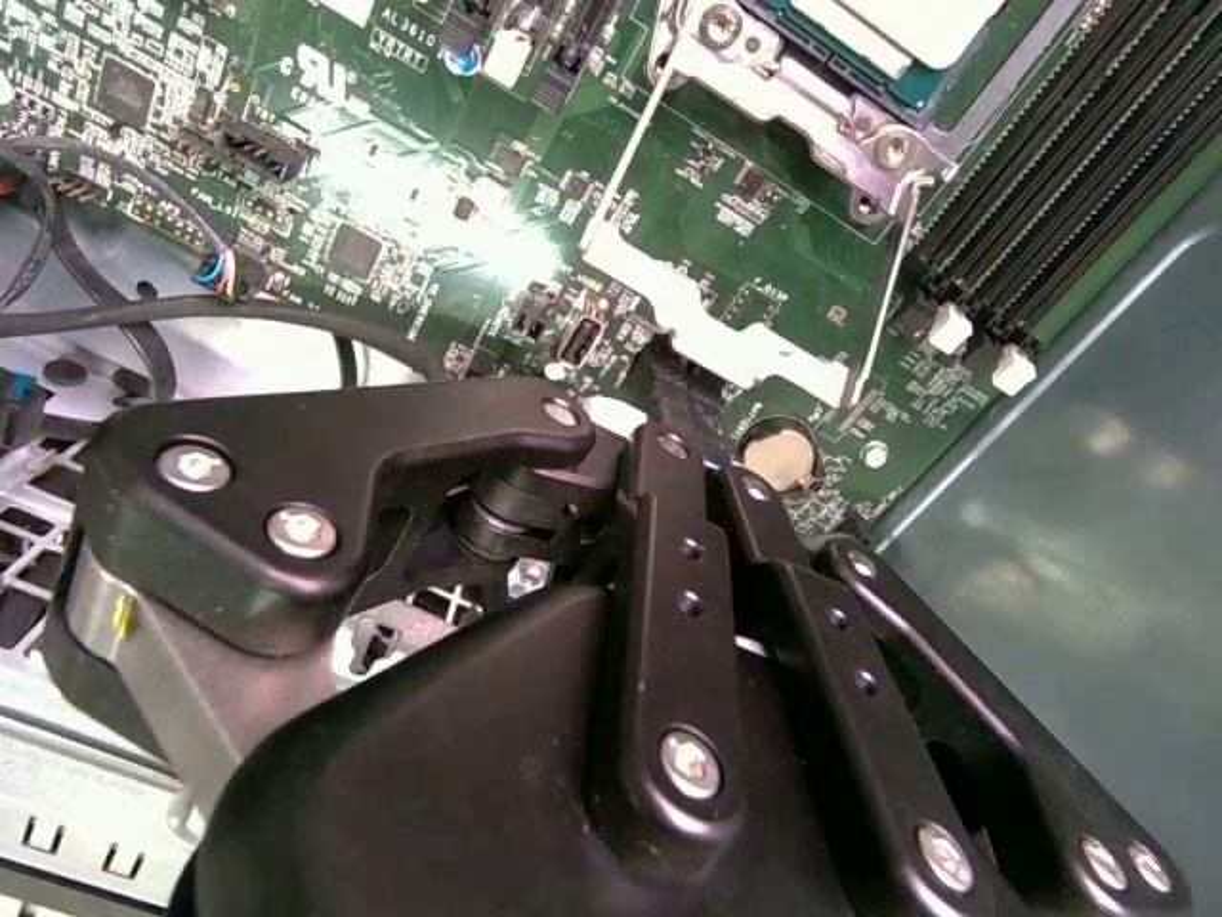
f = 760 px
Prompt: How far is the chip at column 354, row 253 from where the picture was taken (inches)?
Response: ~7 inches

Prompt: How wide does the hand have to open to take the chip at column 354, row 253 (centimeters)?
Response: ~1 centimeter

